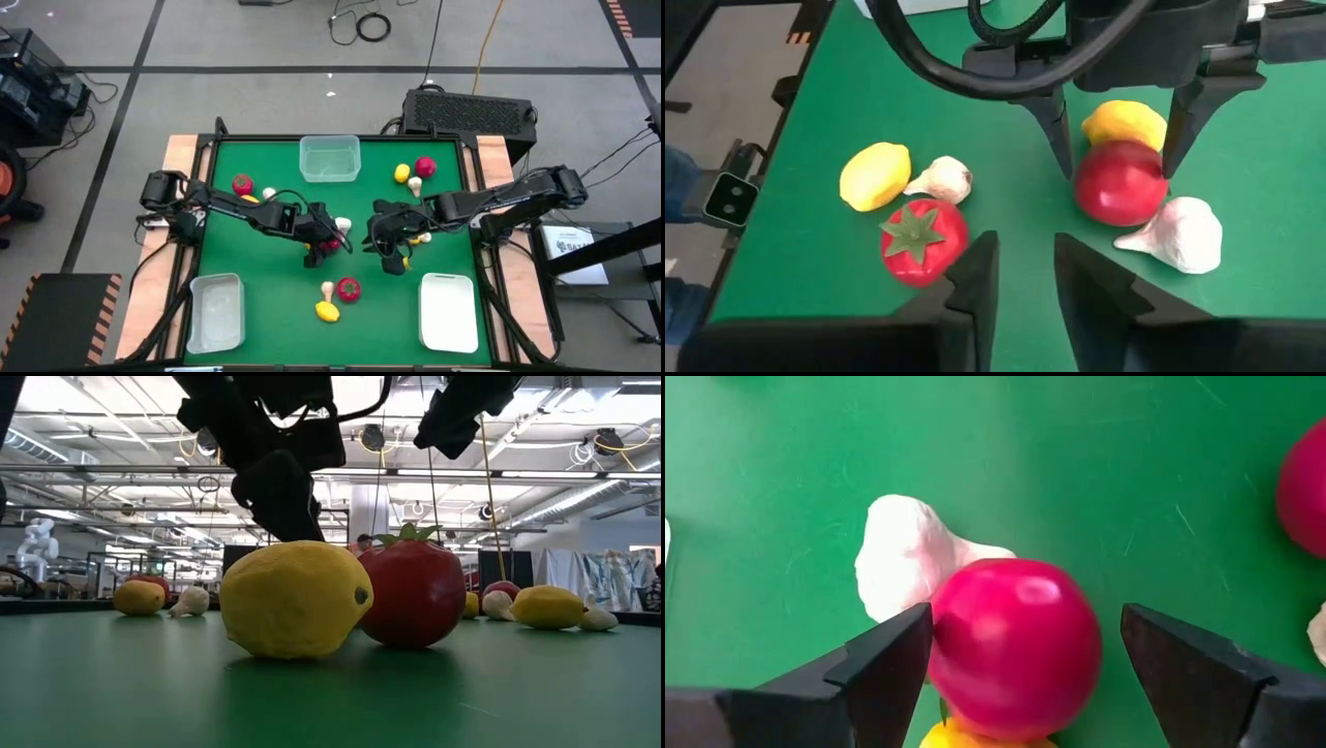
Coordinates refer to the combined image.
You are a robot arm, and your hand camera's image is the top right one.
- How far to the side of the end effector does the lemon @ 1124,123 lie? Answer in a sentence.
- The horizontal offset in the image from the tool tip to the lemon @ 1124,123 is 0.094 meters to the right.
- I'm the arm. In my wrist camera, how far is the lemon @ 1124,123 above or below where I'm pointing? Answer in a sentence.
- In the gripper's frame, the lemon @ 1124,123's up/down displacement from the approach line is 0.009 meters up.
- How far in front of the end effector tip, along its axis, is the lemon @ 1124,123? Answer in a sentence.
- The forward offset of the lemon @ 1124,123 from the gripper's fingertips along the approach axis is 0.181 meters.
